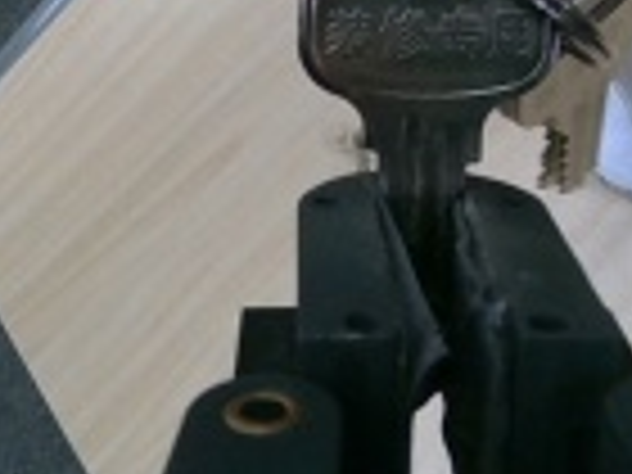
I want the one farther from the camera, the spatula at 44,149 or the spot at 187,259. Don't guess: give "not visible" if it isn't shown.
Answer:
not visible
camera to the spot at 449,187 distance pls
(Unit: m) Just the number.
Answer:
0.113
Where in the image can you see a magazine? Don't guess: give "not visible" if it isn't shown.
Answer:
not visible
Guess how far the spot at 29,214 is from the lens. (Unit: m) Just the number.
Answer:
0.400
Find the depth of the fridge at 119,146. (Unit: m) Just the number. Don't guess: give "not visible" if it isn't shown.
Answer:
not visible
